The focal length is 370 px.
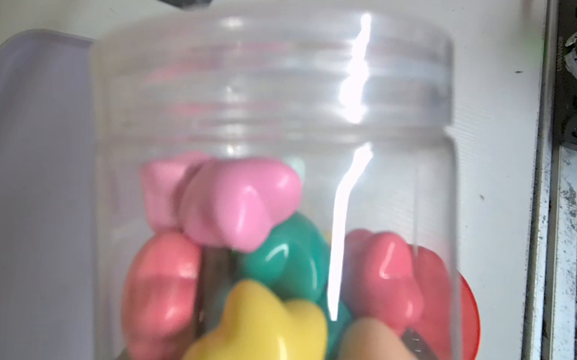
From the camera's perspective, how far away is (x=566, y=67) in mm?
392

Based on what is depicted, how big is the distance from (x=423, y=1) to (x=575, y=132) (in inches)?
7.71

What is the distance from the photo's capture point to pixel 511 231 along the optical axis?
0.356 metres

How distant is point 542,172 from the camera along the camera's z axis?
1.224 feet

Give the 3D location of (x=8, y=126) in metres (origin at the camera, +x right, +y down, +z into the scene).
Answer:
(-0.241, -0.044, 0.312)

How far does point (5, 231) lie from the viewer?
29.7cm

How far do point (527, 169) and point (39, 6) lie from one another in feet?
1.633

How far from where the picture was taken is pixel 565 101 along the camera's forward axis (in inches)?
15.11

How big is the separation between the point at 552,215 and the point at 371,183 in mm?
383

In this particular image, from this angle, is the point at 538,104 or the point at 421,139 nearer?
the point at 421,139

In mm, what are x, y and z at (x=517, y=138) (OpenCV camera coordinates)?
(230, -40, 378)

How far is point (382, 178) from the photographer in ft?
0.206

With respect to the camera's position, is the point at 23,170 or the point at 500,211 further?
the point at 500,211

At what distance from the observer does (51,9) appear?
1.125ft

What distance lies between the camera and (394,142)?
0.204 ft

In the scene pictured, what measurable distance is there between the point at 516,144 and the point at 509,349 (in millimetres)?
176

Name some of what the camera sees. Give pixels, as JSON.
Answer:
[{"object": "red-lidded jar", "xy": [467, 327]}, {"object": "clear plastic jar", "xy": [272, 131]}]

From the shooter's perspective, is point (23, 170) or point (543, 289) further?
point (543, 289)
